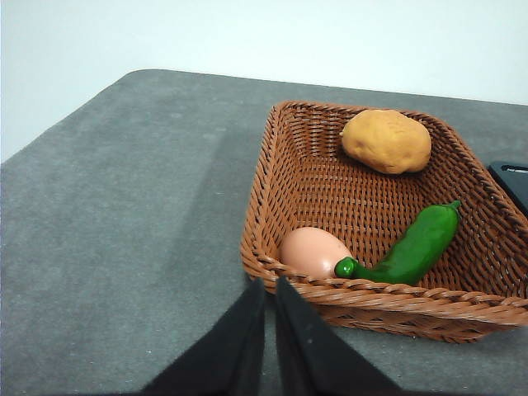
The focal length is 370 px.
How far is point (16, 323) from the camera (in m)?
0.234
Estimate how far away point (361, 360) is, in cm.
7.6
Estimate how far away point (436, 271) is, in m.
0.292
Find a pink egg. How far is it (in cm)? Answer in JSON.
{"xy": [313, 252], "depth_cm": 24.8}
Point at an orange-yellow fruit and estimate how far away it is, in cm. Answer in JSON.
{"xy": [387, 140], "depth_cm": 37.0}
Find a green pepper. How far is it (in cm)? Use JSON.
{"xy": [412, 246], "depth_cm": 27.2}
